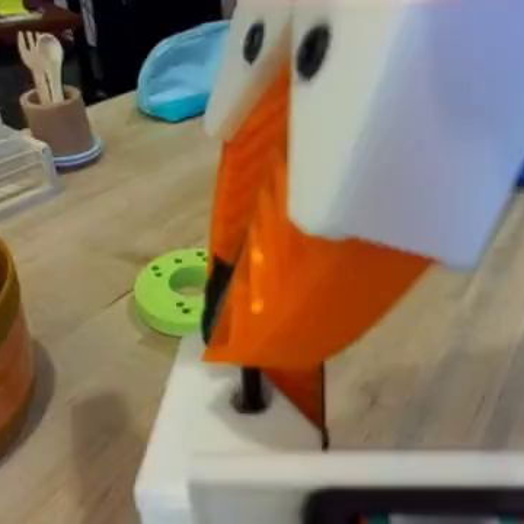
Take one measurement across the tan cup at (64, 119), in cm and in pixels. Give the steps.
Actual size ≈ 5.7 cm
Edges: (30, 129), (86, 113)
Apparent size = √((86 - 30)² + (129 - 113)²) = 58 px
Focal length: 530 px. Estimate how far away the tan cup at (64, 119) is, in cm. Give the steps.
Distance = focal length × actual size / apparent size = 530 × 5.7 / 58 = 52.1 cm
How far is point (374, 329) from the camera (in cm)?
41.0
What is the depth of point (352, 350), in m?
0.391
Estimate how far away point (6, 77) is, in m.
2.352
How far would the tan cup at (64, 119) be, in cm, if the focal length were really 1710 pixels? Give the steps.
Distance = focal length × actual size / apparent size = 1710 × 5.7 / 58 = 168.1 cm
